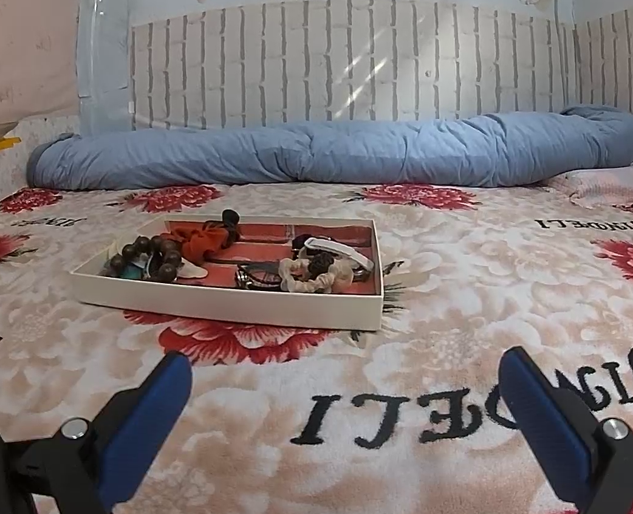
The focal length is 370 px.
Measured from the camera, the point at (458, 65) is 119.5 cm away.
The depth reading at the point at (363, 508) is 15.4 cm.
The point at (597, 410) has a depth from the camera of 18.3 cm.
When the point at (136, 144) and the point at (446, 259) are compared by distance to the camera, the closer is the point at (446, 259).
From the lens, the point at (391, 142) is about 94.1 cm away.
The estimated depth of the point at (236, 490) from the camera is 16.4 cm.
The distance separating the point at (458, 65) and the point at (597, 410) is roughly 134.6 cm.
